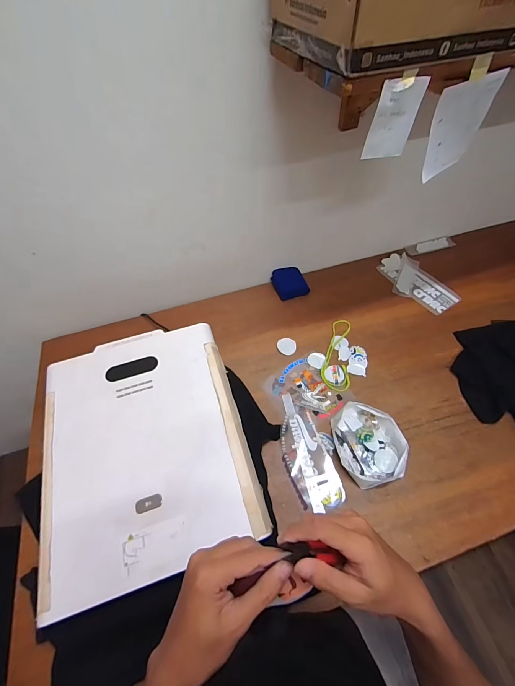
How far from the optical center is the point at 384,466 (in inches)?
28.96

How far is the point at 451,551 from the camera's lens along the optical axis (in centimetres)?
66.6

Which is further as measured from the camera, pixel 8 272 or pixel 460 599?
pixel 8 272

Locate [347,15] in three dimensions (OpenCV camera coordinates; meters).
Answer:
(0.110, -0.400, 0.371)

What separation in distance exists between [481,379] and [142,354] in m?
0.925

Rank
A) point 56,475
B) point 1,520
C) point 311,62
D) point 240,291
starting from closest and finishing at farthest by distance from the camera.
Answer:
point 311,62 < point 56,475 < point 240,291 < point 1,520

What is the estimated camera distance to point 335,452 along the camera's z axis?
2.490 ft

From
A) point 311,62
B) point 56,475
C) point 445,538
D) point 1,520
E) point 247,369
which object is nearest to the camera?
point 311,62

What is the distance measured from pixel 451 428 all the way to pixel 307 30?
88.8 cm

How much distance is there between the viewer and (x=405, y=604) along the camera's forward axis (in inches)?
10.61

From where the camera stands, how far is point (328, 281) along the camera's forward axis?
1.105 m

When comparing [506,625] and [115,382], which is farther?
[506,625]

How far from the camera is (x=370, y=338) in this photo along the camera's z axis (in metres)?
0.970

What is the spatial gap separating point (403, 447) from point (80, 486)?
0.717m

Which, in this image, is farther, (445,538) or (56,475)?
(445,538)

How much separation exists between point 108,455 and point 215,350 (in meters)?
0.323

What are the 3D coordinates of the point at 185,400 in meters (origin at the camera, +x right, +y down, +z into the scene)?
(-0.161, 0.129, 0.677)

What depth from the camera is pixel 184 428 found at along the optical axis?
645 millimetres

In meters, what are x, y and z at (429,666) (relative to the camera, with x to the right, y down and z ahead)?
(0.170, 0.321, 0.301)

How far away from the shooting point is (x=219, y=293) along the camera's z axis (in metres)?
1.113

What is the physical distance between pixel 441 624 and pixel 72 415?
698mm

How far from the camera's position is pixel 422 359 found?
903mm

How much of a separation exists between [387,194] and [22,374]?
1.864 m
